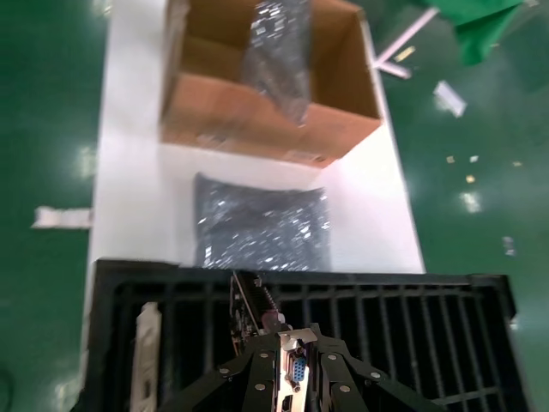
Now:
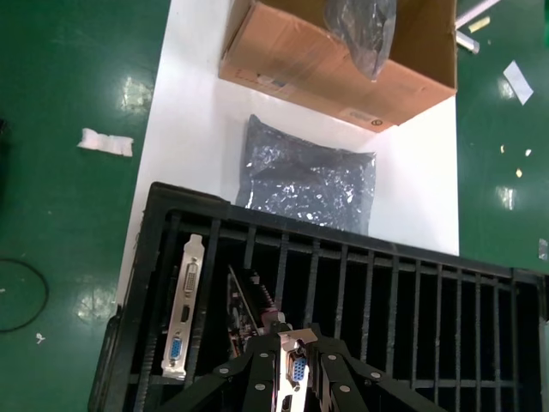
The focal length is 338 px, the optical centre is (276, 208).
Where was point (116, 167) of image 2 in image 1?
[76, 242]
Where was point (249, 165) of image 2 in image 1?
[201, 221]
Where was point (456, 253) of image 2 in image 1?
[418, 270]
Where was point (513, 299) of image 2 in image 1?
[478, 304]
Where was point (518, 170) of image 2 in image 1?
[469, 176]
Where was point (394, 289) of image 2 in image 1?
[361, 319]
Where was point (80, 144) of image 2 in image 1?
[35, 225]
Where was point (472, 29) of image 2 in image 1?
[398, 59]
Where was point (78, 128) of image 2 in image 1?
[31, 208]
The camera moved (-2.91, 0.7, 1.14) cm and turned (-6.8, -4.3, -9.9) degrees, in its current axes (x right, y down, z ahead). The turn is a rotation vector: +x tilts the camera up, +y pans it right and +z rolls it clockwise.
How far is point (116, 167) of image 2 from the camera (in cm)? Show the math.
In image 1: (76, 242)
Lens distortion: small
Without the rotation = (76, 242) rotated by (6.8, 4.3, 9.9) degrees = (109, 170)
Shift in x = 109 − 116 = -7 px, too small to triangulate
Depth ≈ 103.5 cm
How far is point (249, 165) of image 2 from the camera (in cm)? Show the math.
In image 1: (201, 221)
Lens distortion: small
Without the rotation = (201, 221) rotated by (6.8, 4.3, 9.9) degrees = (229, 170)
Shift in x = 229 − 249 = -20 px
Pixels from centre = 229 − 276 = -47 px
Depth = (focal length × move right − pixels from centre × move ahead) / shift = (338 × (-2.91) − (-47) × 1.14) / (-20) = (-983.58 − (-53.58)) / (-20) = -930 / (-20) = 46.5 cm
